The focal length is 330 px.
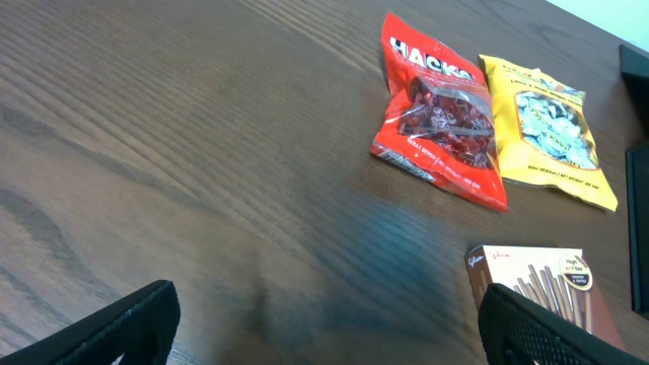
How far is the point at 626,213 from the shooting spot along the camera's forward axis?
283mm

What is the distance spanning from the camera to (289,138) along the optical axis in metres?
0.238

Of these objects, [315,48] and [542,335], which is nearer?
[542,335]

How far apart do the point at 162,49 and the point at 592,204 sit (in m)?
0.364

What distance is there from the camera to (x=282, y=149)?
9.11 inches

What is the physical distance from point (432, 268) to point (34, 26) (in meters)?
0.325

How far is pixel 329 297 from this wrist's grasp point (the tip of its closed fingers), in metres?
0.097

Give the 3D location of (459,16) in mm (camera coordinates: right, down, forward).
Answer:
(160, -199, 392)

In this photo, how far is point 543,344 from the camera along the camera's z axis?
0.068 metres

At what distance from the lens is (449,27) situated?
0.372 meters

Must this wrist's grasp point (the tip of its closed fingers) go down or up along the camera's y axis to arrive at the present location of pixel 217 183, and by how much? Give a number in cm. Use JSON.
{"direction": "up", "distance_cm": 3.4}

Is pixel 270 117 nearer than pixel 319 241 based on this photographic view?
No

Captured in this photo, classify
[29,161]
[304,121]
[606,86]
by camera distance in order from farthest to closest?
[606,86]
[304,121]
[29,161]

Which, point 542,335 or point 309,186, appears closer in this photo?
point 542,335

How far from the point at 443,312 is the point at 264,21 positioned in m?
0.278

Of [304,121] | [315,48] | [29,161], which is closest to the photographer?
[29,161]

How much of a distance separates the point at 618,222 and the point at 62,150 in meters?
0.414

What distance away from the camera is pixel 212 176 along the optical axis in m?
0.208

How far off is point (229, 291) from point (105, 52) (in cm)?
19.9

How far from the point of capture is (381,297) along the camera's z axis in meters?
0.194

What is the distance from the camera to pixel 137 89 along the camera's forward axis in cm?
22.8

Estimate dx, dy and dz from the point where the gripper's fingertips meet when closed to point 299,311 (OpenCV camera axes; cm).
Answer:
(-1.4, 3.7, 8.5)

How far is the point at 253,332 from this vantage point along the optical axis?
0.555 ft

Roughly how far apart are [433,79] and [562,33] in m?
0.310

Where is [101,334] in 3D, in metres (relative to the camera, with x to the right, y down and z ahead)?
(-0.045, 0.030, 0.065)

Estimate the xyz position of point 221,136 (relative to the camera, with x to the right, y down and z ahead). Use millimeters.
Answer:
(-72, -32, 225)

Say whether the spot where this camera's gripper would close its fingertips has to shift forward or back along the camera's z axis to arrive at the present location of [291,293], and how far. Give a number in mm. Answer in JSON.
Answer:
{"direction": "forward", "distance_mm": 88}
